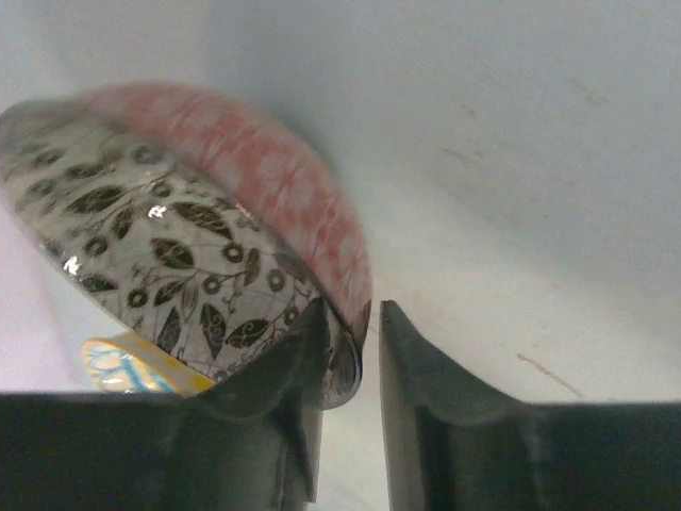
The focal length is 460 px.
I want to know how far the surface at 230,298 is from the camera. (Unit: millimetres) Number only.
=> 186
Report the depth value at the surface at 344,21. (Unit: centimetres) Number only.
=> 12.4
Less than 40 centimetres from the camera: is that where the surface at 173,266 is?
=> yes
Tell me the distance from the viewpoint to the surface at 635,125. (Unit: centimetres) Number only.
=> 10.0
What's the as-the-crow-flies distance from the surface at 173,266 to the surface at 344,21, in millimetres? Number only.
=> 113
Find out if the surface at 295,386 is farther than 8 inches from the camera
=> no
